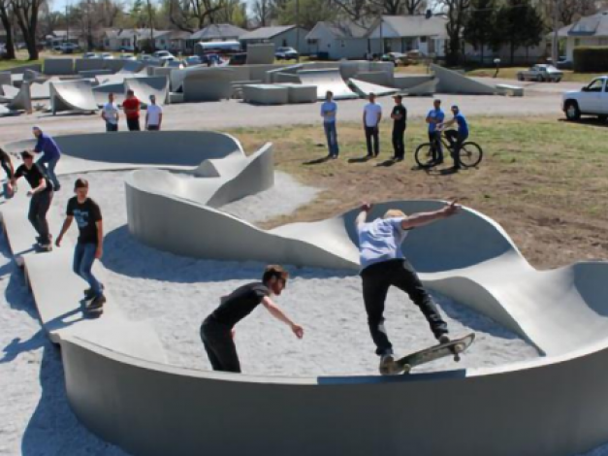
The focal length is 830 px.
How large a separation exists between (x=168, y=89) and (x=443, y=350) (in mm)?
32853

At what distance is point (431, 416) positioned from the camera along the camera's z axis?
245 inches

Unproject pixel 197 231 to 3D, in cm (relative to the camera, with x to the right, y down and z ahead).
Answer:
(-167, 5, 1308)

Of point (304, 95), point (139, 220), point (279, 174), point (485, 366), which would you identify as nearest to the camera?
point (485, 366)

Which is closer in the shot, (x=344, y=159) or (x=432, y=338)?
(x=432, y=338)

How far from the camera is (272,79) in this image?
41674mm

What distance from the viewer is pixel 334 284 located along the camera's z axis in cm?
1157

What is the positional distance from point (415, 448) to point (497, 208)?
9.31m

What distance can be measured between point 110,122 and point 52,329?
1473 cm

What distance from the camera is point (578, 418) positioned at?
657 cm

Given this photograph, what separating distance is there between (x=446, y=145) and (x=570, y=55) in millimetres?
52725

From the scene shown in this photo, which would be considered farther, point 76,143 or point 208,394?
point 76,143

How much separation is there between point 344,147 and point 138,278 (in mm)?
11256

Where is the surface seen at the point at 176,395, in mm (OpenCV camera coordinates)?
(-999, 1316, 6561)

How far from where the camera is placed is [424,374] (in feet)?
20.4

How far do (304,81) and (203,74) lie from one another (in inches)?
191

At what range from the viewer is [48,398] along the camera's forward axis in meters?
8.23

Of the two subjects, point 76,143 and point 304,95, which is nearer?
point 76,143

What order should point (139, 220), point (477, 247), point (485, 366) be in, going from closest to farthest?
point (485, 366) < point (477, 247) < point (139, 220)

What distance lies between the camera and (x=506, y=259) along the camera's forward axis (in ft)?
37.0

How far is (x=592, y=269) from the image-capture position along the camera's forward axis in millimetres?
9509

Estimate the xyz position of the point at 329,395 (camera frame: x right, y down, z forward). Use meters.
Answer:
(0.19, 1.25, 6.20)

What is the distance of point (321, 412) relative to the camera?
6237 millimetres
